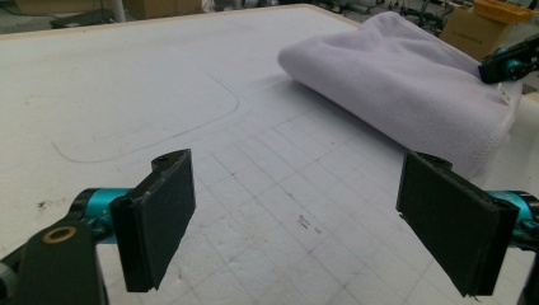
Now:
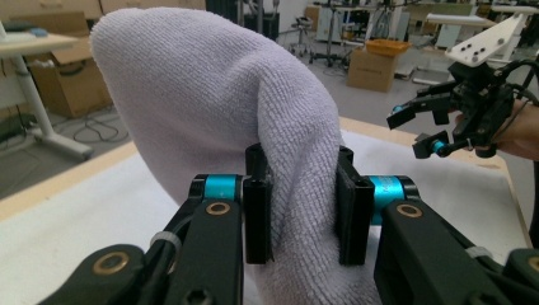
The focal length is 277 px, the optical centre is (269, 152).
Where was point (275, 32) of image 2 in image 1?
out of view
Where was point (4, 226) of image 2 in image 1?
[38, 41]
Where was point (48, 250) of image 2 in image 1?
[69, 67]
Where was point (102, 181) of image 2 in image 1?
[139, 31]
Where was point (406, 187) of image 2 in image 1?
on the gripper
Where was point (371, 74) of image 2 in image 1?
[468, 42]
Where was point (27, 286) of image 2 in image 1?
[40, 86]
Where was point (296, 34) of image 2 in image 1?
out of view
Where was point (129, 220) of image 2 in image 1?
[152, 65]
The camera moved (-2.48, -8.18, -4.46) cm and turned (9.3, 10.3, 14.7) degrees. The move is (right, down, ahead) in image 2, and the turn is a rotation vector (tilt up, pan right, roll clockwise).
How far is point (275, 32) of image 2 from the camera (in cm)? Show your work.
In image 1: out of view, so can't triangulate
Estimated depth ≈ 412.7 cm
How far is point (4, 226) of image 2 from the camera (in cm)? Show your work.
In image 1: (38, 41)
Lens distortion: small
Corrected for the turn = (38, 41) rotated by (-9.3, -10.3, -14.7) degrees = (-70, 151)
Shift in y = 151 - 226 = -75 px
Pixels from centre = 151 - 152 = -1 px
Depth = (focal length × move down - pixels from centre × move ahead) / shift = (277 × (-8.18) - (-1) × (-4.46)) / (-75) = (-2265.86 - 4.46) / (-75) = -2270.32 / (-75) = 30.3 cm
